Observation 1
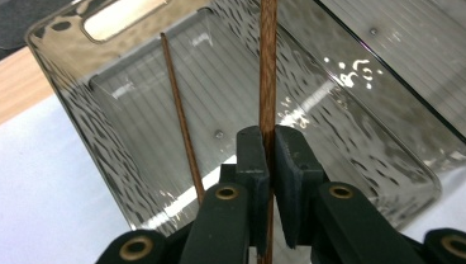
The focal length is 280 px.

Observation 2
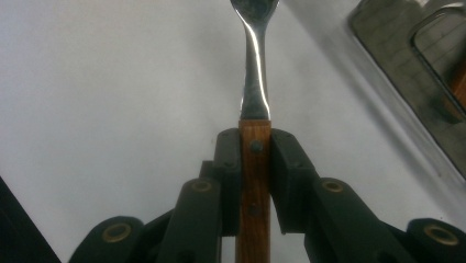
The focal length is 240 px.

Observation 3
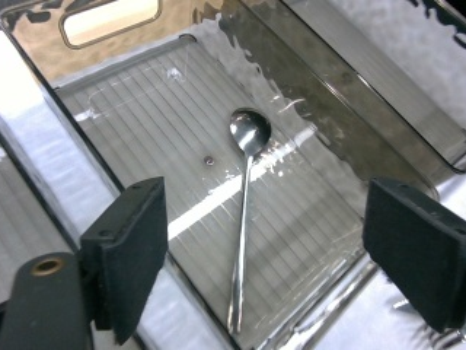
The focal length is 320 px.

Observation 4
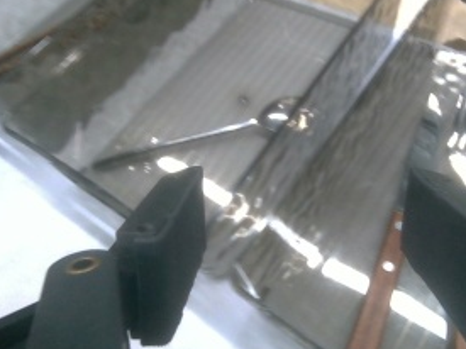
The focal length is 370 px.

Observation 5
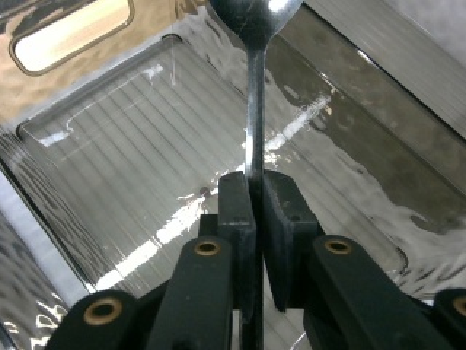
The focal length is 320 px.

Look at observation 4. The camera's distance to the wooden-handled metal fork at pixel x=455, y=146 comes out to 250 millimetres.
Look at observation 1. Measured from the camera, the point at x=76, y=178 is 248 millimetres away.
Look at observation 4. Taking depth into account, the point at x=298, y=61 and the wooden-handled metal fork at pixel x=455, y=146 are 144 millimetres apart.
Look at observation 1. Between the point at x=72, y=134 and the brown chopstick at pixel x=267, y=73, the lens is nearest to the brown chopstick at pixel x=267, y=73.
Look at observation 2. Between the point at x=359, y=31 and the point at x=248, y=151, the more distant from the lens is the point at x=359, y=31.
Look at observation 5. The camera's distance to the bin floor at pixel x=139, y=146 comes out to 230 millimetres.
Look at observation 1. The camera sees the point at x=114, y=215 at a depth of 235 millimetres.
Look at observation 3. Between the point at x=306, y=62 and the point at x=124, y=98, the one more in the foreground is the point at x=306, y=62.
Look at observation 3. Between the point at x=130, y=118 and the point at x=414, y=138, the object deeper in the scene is the point at x=130, y=118.
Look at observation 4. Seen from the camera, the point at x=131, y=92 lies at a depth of 331 millimetres.
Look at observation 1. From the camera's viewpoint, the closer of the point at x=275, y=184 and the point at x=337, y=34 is the point at x=275, y=184.
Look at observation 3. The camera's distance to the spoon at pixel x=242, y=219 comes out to 245 millimetres.
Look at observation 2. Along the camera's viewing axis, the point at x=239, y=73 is 159 millimetres out.
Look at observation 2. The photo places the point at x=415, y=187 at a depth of 158 millimetres.
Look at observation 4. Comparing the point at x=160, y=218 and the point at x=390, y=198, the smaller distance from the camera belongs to the point at x=160, y=218.
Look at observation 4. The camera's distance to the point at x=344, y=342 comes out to 206 millimetres.
